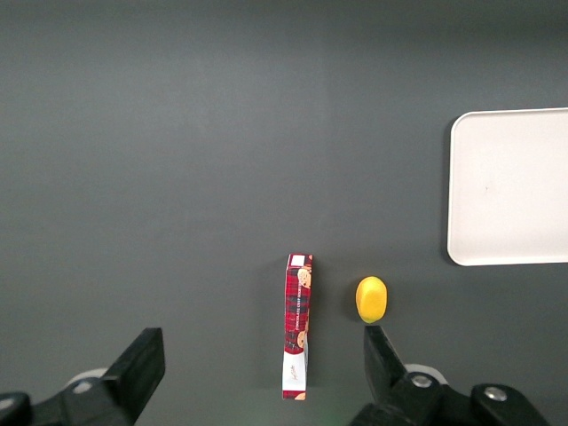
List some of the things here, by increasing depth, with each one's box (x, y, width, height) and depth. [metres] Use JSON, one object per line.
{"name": "red plaid box", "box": [282, 254, 30, 146], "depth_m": 0.546}
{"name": "yellow lemon", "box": [356, 276, 31, 47], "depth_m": 0.587}
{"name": "white tray", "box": [447, 108, 121, 157], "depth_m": 0.597}

